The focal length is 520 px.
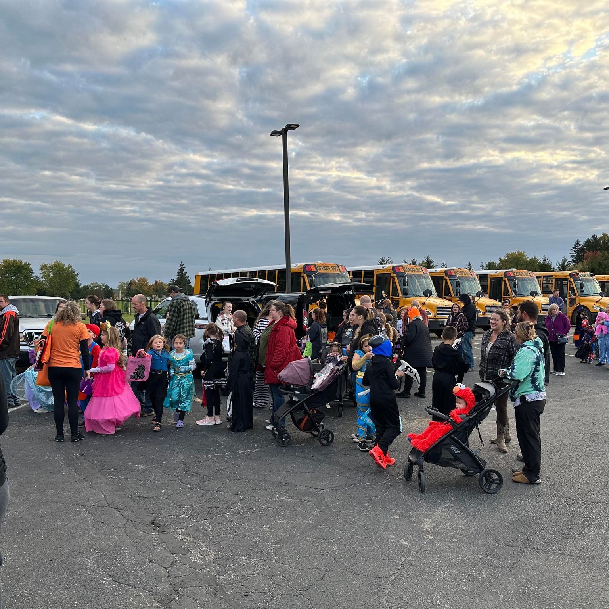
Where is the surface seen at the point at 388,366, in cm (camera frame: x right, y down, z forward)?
(95, 70, 586)

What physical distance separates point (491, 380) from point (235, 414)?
347 centimetres

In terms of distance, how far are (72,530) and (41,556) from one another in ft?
1.36

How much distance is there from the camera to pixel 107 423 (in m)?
7.20

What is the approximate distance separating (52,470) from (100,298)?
14.1 feet

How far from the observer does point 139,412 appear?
25.6ft

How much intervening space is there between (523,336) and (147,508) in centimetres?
418

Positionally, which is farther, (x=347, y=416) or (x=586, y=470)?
(x=347, y=416)

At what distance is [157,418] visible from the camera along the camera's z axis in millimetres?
7445

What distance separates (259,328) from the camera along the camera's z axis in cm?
821

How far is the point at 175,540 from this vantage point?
13.3 feet

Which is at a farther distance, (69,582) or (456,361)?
(456,361)

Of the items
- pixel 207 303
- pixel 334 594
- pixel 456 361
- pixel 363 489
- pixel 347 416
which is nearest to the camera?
pixel 334 594

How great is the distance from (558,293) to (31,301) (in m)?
22.1

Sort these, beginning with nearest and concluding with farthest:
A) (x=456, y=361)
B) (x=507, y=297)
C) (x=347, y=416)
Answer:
(x=456, y=361) < (x=347, y=416) < (x=507, y=297)

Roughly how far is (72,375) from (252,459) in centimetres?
260

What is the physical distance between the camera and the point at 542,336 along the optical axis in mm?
7156

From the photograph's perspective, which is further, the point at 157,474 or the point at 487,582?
the point at 157,474

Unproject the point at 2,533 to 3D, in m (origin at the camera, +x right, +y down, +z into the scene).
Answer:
(-2.45, 1.86, 4.20)

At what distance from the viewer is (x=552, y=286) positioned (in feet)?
90.4

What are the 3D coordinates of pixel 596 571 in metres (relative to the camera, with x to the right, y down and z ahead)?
(2.03, 1.86, 3.59)

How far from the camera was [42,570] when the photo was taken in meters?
3.62

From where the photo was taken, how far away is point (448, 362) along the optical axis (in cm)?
685
